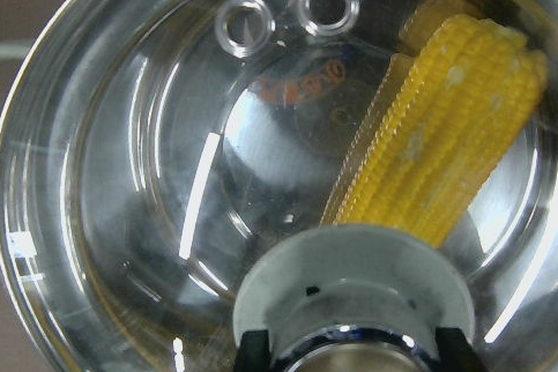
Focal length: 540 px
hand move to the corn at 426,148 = Right by 0.035 m; up by 0.058 m; forward by 0.066 m
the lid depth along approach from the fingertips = 0.112 m
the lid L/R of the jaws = Left
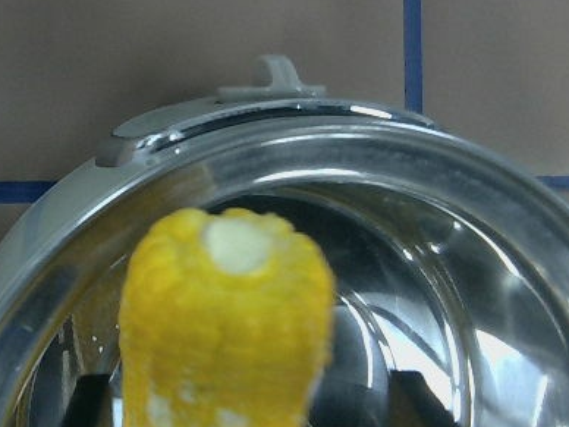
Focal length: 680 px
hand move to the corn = Left by 0.005 m; up by 0.018 m; forward by 0.012 m
